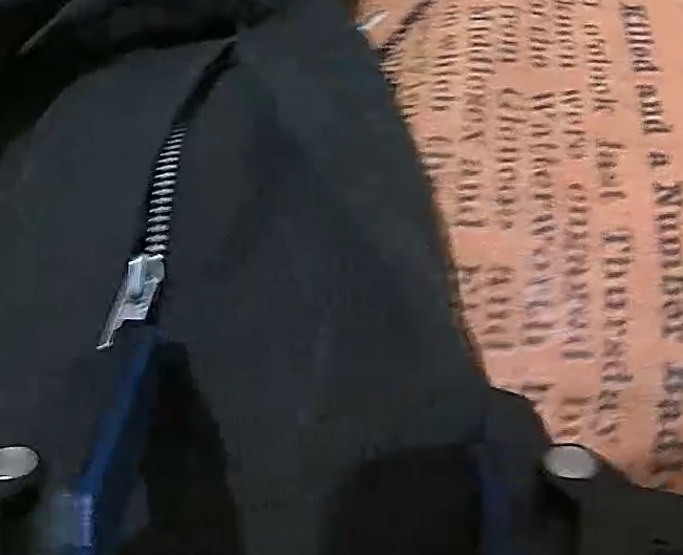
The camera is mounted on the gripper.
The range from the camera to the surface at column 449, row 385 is 4.7 inches.
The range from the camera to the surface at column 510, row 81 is 6.1 inches.
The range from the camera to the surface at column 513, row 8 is 6.7 inches.
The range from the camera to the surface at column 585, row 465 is 3.2 inches.
